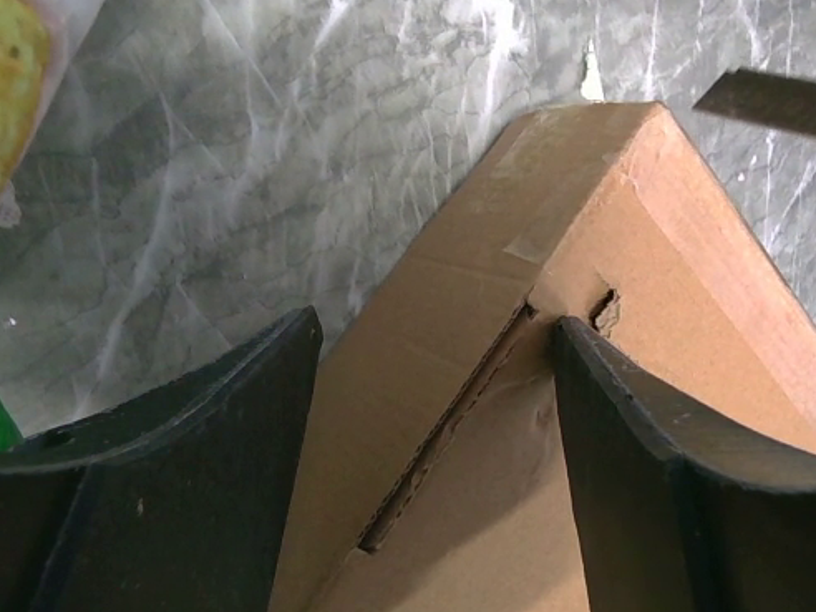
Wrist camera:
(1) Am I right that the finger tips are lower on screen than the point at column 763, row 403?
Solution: no
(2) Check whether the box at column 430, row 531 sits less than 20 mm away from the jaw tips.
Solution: no
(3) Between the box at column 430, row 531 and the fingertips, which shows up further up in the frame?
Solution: the fingertips
